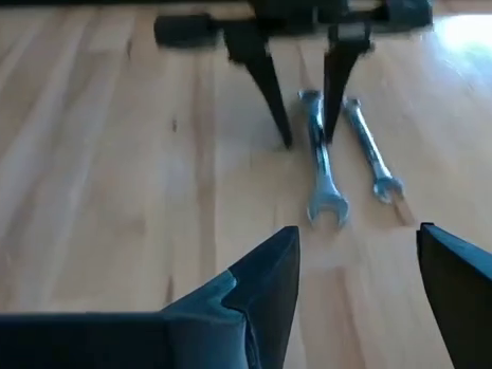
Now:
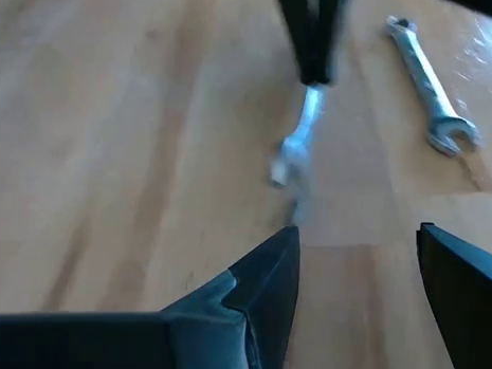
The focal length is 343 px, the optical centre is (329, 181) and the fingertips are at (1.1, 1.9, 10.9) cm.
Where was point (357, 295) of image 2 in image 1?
[337, 307]
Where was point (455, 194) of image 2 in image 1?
[390, 228]
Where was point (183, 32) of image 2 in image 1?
[195, 118]
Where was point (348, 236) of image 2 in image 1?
[329, 262]
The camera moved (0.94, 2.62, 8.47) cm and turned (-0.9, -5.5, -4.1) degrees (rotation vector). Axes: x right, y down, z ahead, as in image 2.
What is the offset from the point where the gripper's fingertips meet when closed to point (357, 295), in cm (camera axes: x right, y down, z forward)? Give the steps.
Same point in image 1: (337, 307)
Lens distortion: small
Corrected for the turn = (337, 307) rotated by (0.9, 5.5, 4.1) degrees = (361, 303)
Parallax in y = 303 - 295 = 8 px, too small to triangulate
Estimated depth ≈ 10.9 cm
Right of the camera = (x - centre x) * depth / focal length = (357 - 329) * 10.9 / 343 = 0.9 cm
Down from the camera = (y - centre y) * depth / focal length = (295 - 181) * 10.9 / 343 = 3.6 cm
From the fingertips = (right, down, depth) - fingertips = (0.9, 3.6, 10.9) - (1.1, 1.9, 10.9) = (-0.2, 1.7, 0.0) cm
Between the fingers? maybe
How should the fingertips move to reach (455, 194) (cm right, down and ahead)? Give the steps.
Same point in image 1: (390, 228)
Lens distortion: small
Corrected for the turn = (390, 228) rotated by (0.9, 5.5, 4.1) degrees = (421, 229)
Parallax in y = 229 - 194 = 35 px
Pixels from centre = 229 - 181 = 48 px
Depth = (focal length * move down - pixels from centre * move ahead) / parallax = (343 * 2.62 - 48 * 8.47) / 35 = (898.66 - 406.56) / 35 = 492.1 / 35 = 14.1 cm
Right of the camera = (x - centre x) * depth / focal length = (455 - 329) * 14.1 / 343 = 5.2 cm
Down from the camera = (y - centre y) * depth / focal length = (194 - 181) * 14.1 / 343 = 0.5 cm
From the fingertips = (right, down, depth) - fingertips = (5.2, 0.5, 14.1) - (1.1, 1.9, 10.9) = (4.1, -1.4, 3.2) cm
Between the fingers? no
